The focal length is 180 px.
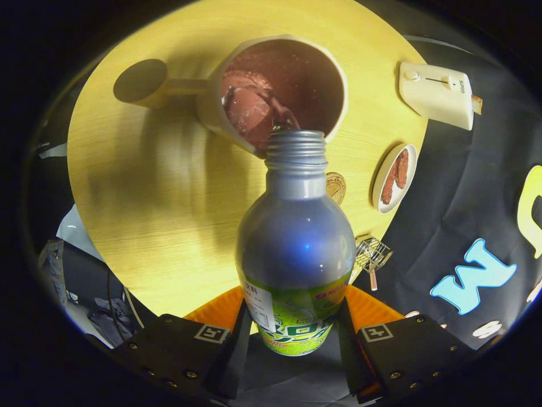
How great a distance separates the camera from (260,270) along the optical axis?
0.077 metres

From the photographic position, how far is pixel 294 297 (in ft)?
0.249

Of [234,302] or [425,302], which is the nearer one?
[234,302]

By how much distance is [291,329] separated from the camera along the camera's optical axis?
89 millimetres

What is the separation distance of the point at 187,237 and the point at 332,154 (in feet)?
0.786

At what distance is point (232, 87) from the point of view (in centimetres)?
14.3

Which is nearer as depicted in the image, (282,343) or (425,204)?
(282,343)

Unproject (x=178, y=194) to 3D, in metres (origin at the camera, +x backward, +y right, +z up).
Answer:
(-0.186, -0.102, 0.013)

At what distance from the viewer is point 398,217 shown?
56.9cm

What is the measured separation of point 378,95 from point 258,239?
34.2 centimetres

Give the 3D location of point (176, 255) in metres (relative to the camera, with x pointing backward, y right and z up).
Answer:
(-0.217, -0.130, -0.078)

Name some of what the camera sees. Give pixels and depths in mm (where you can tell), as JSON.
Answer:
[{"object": "cup", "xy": [277, 90]}, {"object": "white toaster-like appliance", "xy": [437, 93]}, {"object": "bottle", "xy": [294, 248], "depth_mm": 72}, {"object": "long handle", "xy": [183, 85]}, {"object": "small round coaster", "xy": [335, 186], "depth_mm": 290}]

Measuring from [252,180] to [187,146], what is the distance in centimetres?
8.8

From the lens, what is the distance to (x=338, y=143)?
25.1 cm

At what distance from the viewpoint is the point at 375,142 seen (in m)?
0.284

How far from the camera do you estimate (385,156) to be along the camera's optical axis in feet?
1.036

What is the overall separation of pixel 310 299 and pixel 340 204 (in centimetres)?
27.1

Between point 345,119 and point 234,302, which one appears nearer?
point 234,302
